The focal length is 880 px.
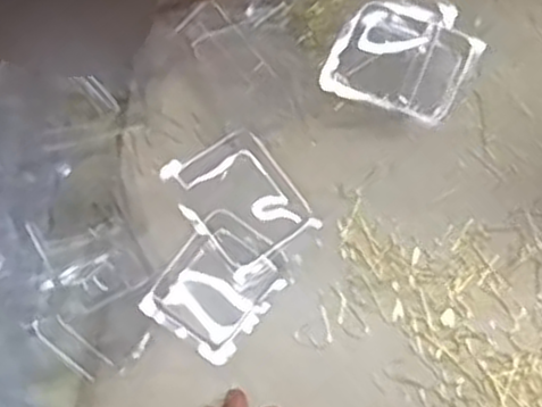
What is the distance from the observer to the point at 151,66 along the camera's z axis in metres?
0.620

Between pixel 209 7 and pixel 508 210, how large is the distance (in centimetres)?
25.1

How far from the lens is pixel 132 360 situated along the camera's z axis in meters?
0.564

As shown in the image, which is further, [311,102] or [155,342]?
[311,102]

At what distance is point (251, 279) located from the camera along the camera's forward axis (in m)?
0.578

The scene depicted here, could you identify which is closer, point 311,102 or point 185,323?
point 185,323

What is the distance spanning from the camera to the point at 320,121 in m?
0.622

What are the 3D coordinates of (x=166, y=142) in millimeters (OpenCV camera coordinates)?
(-74, -43, 619)

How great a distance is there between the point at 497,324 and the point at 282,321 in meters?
0.140

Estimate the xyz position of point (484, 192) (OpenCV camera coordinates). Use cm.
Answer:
(14.6, -0.7, 61.3)

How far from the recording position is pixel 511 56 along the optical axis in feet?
2.116

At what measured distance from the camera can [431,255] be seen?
1.958 feet

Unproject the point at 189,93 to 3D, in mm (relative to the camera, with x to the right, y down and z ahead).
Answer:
(-58, -78, 626)

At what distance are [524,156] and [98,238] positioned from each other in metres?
0.298

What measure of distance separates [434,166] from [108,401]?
10.74 inches

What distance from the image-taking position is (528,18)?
2.157 feet

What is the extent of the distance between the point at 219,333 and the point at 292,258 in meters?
0.069

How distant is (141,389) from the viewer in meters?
0.560

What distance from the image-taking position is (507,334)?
0.580 metres

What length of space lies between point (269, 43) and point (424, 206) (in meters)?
0.155

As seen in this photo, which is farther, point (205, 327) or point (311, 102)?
point (311, 102)
